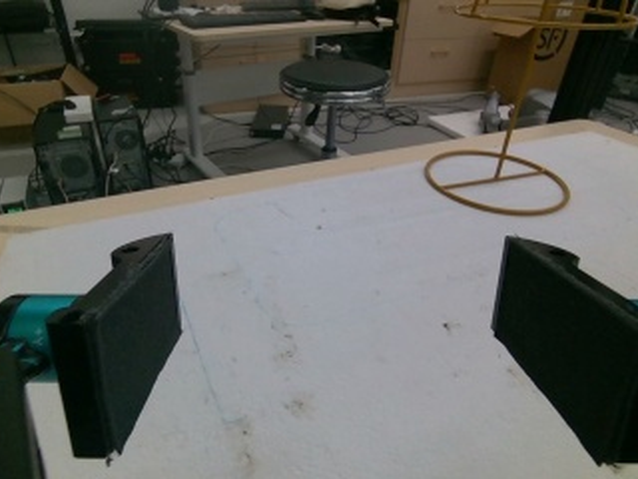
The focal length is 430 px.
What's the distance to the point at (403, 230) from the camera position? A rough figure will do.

0.42 m

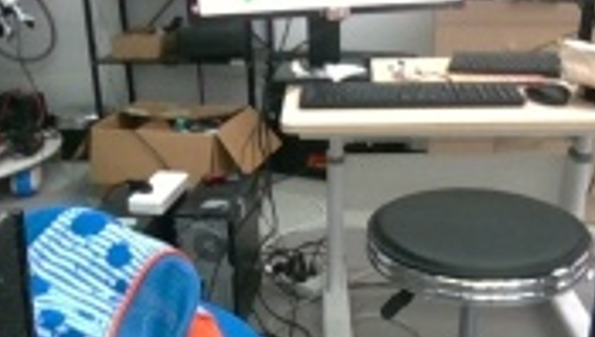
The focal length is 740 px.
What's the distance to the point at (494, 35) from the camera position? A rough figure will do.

2.39 m

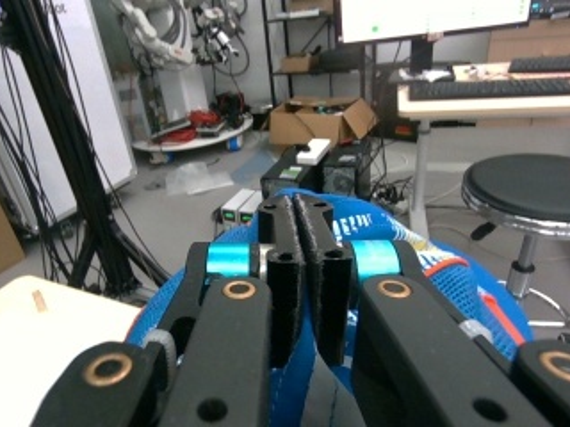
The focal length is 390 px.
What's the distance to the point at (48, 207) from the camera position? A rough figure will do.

1.12 m

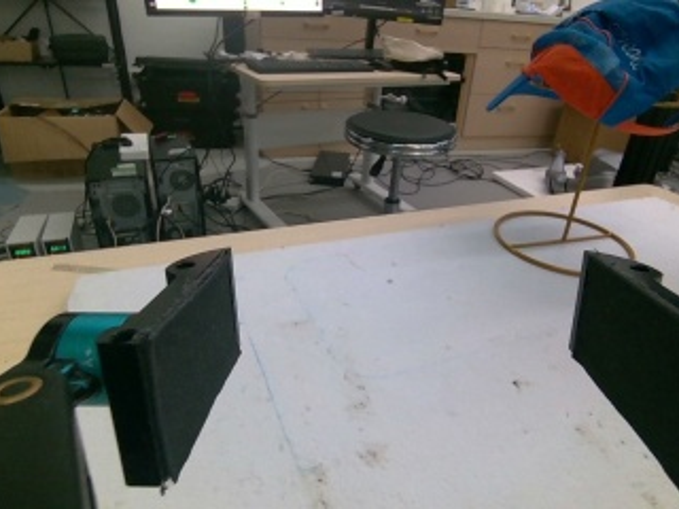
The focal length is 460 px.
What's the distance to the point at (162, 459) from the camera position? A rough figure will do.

0.07 m

